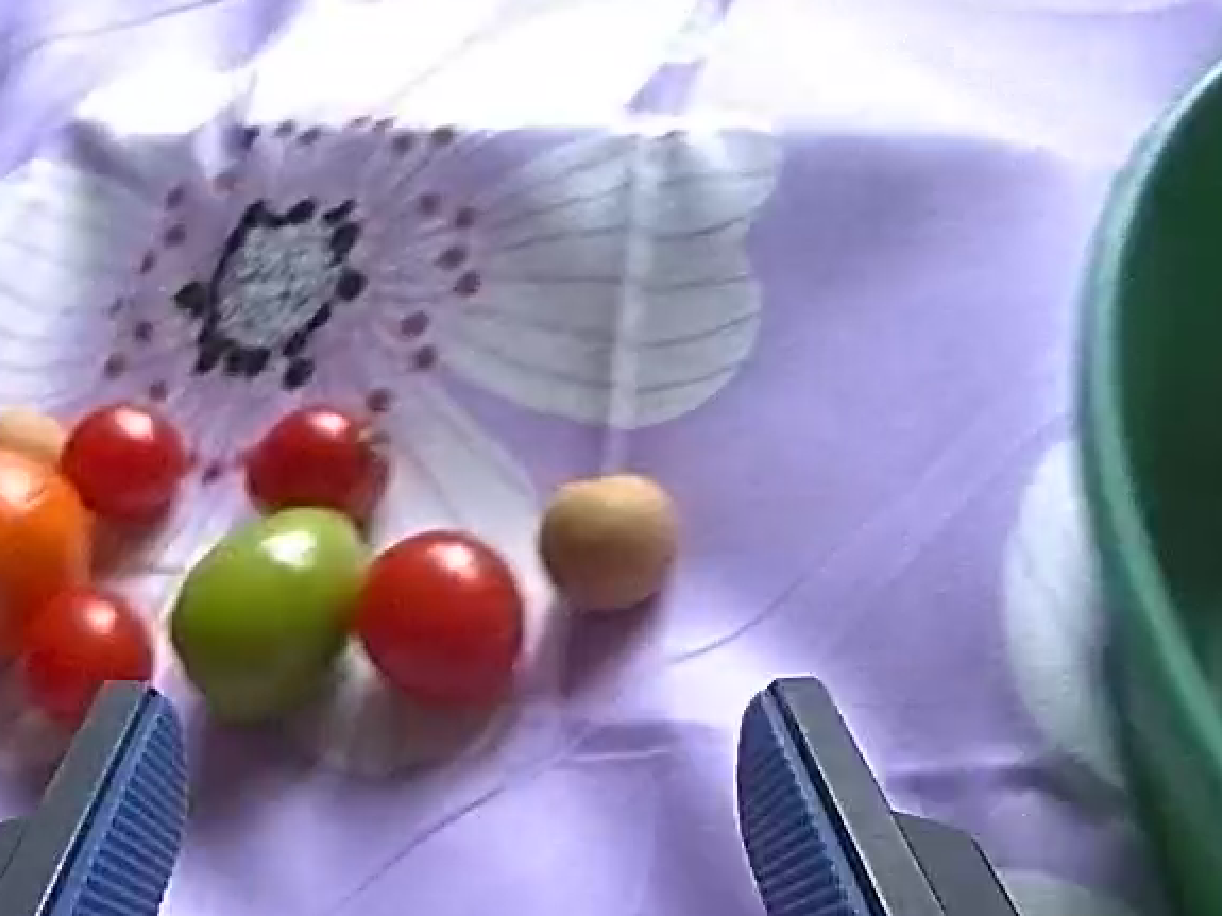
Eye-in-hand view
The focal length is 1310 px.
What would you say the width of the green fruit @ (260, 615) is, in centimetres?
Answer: 3.2 cm
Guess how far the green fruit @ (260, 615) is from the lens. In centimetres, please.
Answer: 23.2 cm
